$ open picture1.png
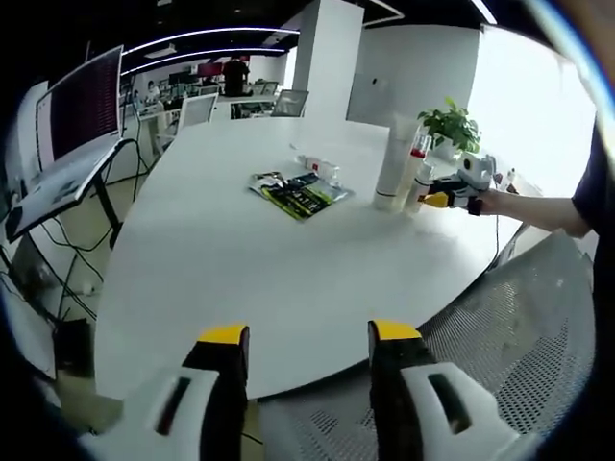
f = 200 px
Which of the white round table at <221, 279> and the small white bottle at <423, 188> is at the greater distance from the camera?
The small white bottle

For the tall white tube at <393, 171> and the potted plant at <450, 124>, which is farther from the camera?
The potted plant

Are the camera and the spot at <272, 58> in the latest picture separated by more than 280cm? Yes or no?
Yes

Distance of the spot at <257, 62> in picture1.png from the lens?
Around 383.7cm

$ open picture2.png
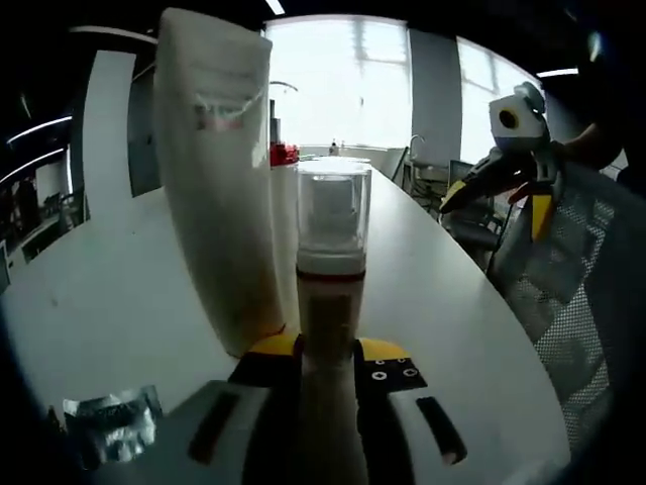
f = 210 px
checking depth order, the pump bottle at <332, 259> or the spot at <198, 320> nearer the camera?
The pump bottle at <332, 259>

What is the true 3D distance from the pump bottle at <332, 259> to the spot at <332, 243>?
Around 0.6cm

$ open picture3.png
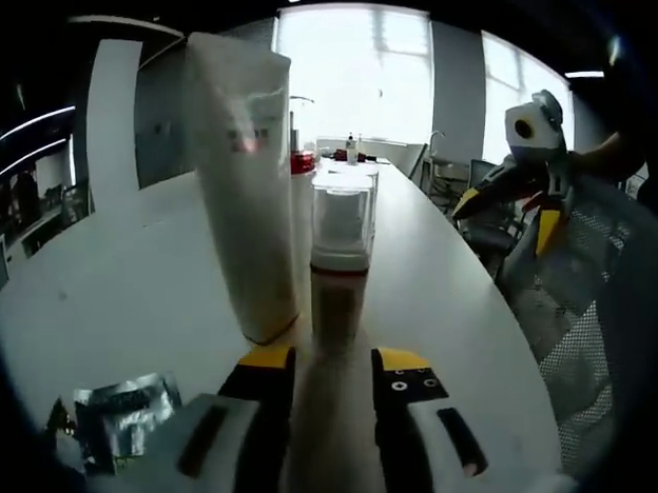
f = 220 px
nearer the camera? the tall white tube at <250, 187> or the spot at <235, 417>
The spot at <235, 417>

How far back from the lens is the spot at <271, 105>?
Around 8.1cm

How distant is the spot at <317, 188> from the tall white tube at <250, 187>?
Around 2.9cm

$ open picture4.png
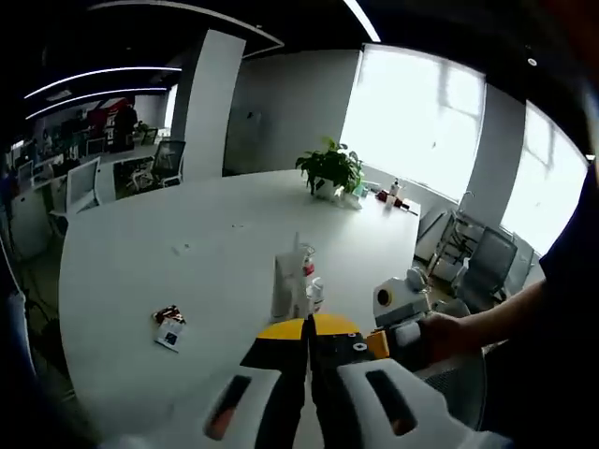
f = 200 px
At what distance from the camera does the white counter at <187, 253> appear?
Around 50.3cm

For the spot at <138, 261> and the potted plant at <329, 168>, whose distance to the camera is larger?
The potted plant at <329, 168>

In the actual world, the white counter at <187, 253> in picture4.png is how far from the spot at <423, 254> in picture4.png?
Around 247.5cm

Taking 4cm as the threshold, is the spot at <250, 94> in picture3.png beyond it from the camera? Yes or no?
Yes

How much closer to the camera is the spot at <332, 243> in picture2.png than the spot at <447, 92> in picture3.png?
158.6cm

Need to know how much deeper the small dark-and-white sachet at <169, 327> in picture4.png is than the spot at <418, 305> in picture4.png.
Around 7.7cm

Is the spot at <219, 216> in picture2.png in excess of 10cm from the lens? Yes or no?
No

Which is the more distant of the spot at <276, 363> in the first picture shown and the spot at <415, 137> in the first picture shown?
The spot at <415, 137> in the first picture shown

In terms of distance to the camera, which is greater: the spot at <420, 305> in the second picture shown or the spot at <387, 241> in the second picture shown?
The spot at <387, 241> in the second picture shown

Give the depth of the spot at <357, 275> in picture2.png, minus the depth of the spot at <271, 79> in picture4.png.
-264.0cm

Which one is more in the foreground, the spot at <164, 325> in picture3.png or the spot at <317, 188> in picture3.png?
The spot at <317, 188> in picture3.png

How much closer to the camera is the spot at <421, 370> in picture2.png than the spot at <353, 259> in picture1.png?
16.2cm

